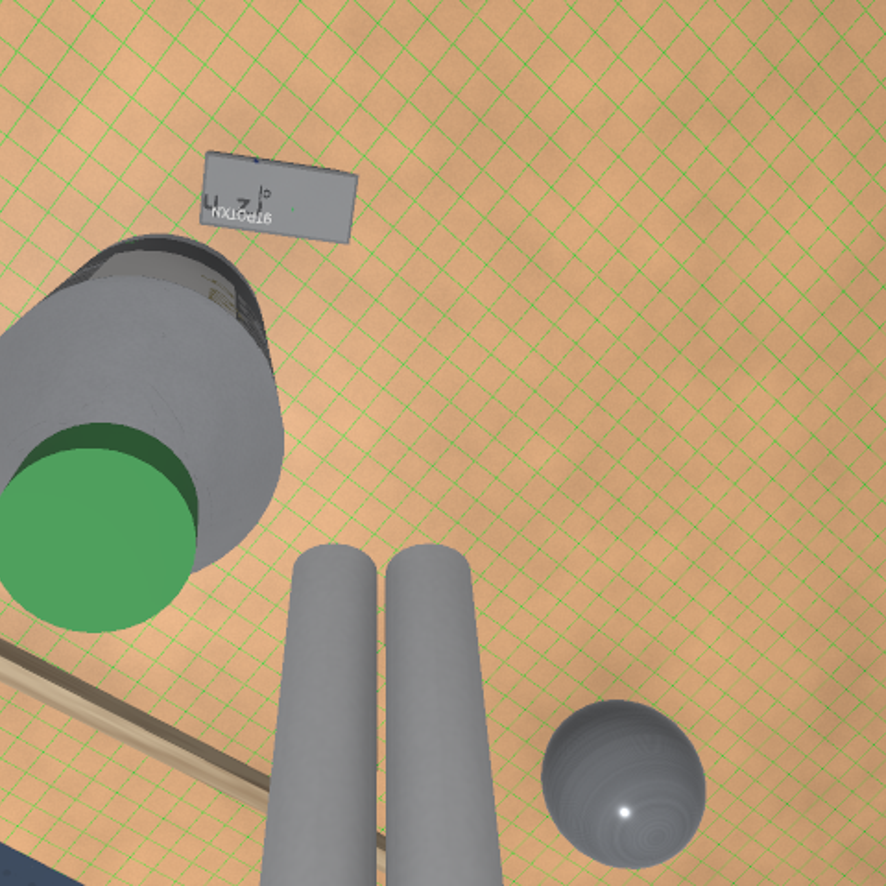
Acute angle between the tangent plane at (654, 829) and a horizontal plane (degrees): 7
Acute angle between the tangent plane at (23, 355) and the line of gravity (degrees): 30
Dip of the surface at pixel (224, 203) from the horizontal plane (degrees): 0
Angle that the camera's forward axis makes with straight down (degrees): 22
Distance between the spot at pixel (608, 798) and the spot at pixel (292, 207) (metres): 0.22
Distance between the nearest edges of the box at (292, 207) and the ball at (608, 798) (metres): 0.19
